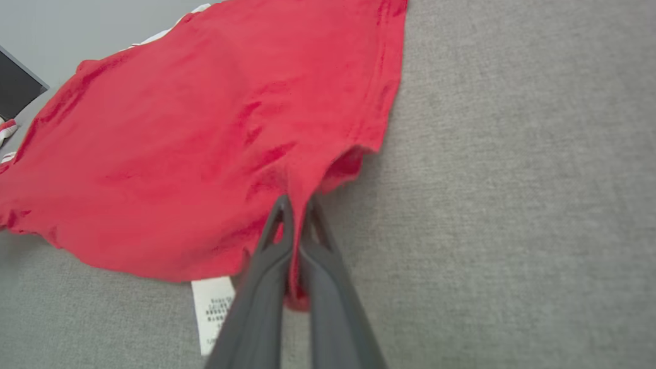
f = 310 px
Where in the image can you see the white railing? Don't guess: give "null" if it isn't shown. null
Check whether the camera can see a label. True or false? true
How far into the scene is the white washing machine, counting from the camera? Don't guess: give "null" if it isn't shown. null
